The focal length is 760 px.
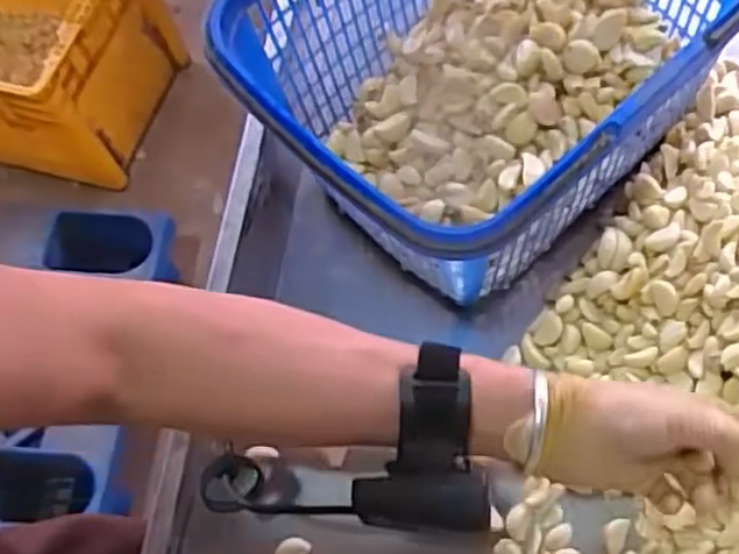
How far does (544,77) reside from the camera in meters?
0.566

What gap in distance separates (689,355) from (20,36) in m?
1.793

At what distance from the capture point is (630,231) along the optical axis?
54.1cm

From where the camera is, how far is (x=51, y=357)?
1.128 ft

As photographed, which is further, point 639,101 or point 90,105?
point 90,105

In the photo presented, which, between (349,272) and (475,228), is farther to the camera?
(349,272)

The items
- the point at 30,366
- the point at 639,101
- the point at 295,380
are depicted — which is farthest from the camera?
the point at 639,101

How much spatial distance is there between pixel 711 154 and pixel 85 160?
4.365 feet

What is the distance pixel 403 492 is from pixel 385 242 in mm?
223

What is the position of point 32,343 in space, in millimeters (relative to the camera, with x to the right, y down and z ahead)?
(-135, 30, 338)

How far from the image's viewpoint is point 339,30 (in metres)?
0.575

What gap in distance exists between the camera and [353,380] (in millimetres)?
375

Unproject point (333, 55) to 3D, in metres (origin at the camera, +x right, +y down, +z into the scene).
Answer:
(-0.020, -0.154, 0.582)

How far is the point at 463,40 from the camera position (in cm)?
59.7

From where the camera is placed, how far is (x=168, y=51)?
1800 mm

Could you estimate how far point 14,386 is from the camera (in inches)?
13.15

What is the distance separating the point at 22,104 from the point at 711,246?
124.9 cm

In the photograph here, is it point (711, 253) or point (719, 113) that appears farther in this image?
point (719, 113)

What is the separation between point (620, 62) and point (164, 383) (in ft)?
1.332

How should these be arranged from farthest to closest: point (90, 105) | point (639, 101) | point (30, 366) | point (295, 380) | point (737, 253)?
point (90, 105), point (737, 253), point (639, 101), point (295, 380), point (30, 366)

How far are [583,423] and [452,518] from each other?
8.4 centimetres

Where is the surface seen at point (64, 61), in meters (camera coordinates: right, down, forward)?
(-0.499, -0.353, 1.467)

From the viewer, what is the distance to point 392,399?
1.257ft
